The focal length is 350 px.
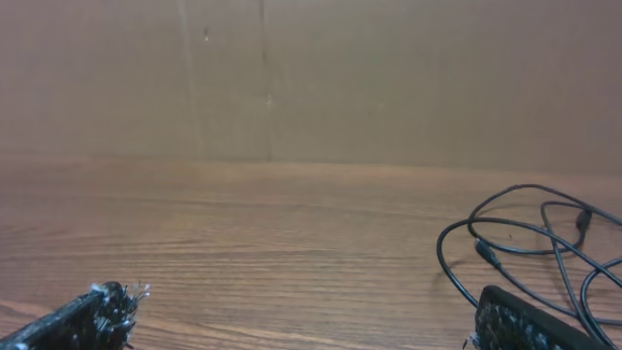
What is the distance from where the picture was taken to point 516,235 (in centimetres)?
42.6

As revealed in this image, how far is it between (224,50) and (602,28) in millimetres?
571

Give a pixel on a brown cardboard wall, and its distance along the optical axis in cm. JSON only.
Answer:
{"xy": [291, 68], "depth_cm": 58.6}

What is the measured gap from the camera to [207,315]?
0.33 meters

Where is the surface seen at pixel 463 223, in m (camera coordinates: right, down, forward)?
(0.195, 0.062, 0.449)

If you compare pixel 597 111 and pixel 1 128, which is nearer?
pixel 597 111

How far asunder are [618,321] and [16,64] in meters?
0.96

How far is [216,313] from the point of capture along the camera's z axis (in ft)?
1.07

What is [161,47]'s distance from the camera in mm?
604

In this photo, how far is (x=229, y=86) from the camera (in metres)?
0.61

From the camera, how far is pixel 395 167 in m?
0.62

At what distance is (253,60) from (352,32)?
0.560ft

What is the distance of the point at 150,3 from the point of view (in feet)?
1.89

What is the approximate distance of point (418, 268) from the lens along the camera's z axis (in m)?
0.38

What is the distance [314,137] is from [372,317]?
14.52 inches

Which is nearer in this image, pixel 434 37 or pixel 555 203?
pixel 555 203

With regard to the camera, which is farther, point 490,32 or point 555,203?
point 490,32

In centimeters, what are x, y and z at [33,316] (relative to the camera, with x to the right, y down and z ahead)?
(-26.5, 13.5, 32.8)
